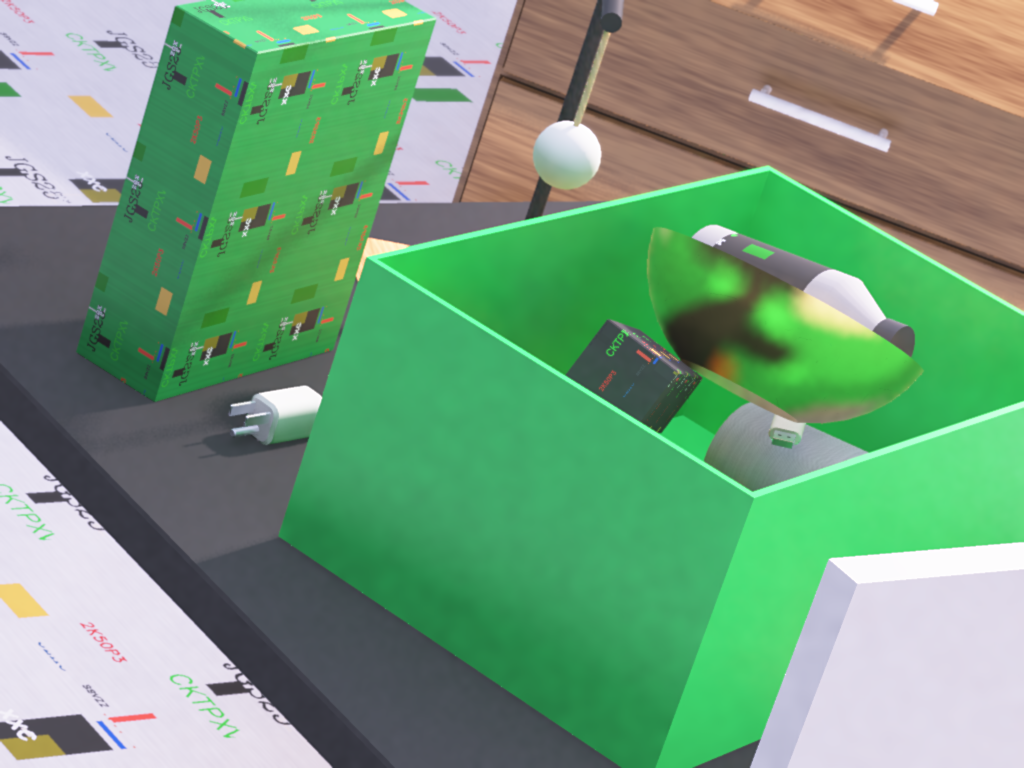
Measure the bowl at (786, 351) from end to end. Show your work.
Real span ≈ 14.6 cm
Edge pixels: (648, 278), (885, 404)
Apparent span = √((885 − 648)² + (404 − 278)²) = 268 px
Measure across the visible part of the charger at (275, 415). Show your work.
Real span ≈ 2.8 cm
Edge pixels: (271, 392), (280, 441)
Apparent span = √((280 − 271)² + (441 − 392)²) = 50 px
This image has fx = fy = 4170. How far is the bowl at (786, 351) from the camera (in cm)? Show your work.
Distance from the camera = focal length × real span / apparent span = 4170 × 14.6 / 268 = 227.2 cm
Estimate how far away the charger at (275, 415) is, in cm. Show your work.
Distance from the camera = focal length × real span / apparent span = 4170 × 2.8 / 50 = 233.5 cm
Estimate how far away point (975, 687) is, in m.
1.867
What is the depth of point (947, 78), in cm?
368.9
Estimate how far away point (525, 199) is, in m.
3.900
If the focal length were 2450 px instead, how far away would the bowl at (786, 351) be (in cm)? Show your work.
Distance from the camera = focal length × real span / apparent span = 2450 × 14.6 / 268 = 133.5 cm
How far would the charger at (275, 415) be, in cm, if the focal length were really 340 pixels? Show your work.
Distance from the camera = focal length × real span / apparent span = 340 × 2.8 / 50 = 19.0 cm
